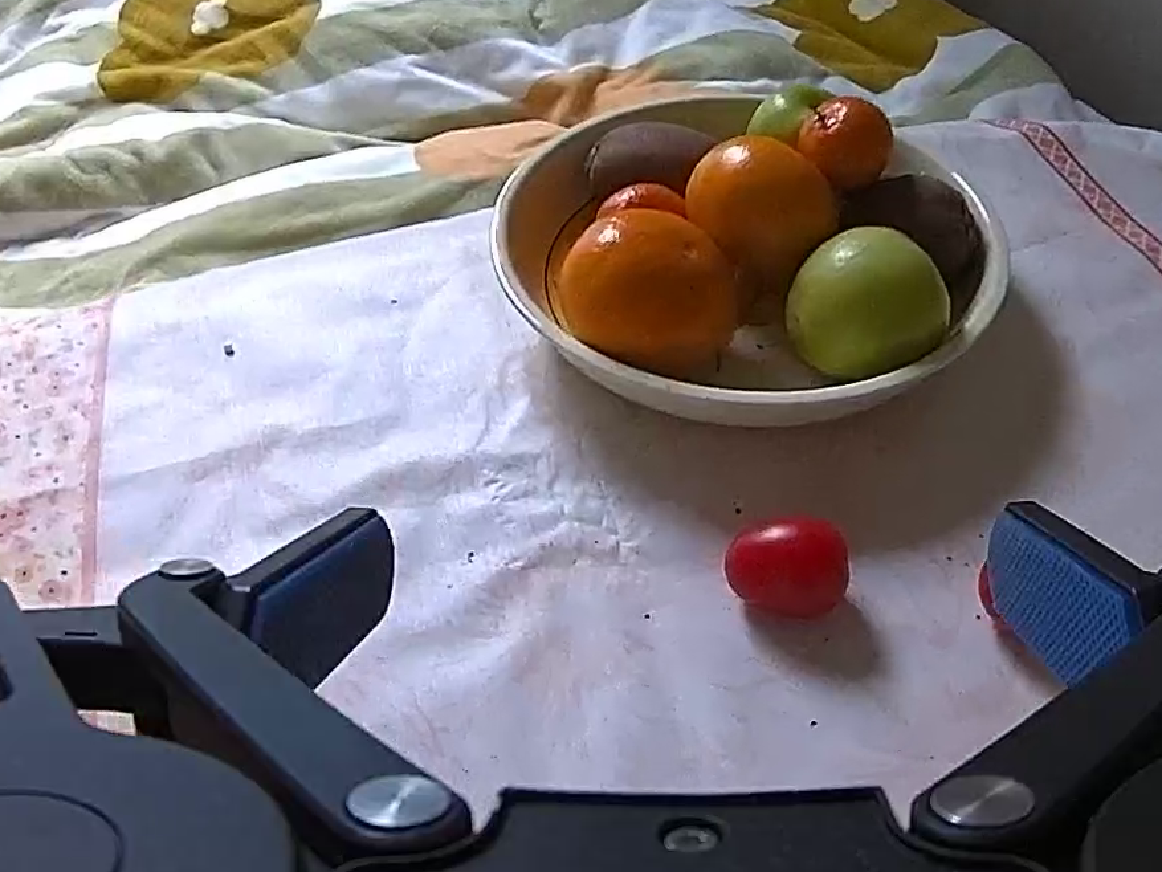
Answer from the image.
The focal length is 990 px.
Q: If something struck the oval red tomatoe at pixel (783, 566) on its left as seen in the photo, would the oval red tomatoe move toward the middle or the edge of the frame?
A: The edge
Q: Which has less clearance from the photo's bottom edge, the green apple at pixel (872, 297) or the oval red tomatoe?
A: The oval red tomatoe
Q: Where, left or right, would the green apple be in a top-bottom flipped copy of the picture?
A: Right
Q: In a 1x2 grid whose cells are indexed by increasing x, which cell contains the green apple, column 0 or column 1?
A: Column 1
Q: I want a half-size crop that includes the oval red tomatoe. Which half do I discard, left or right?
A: Left
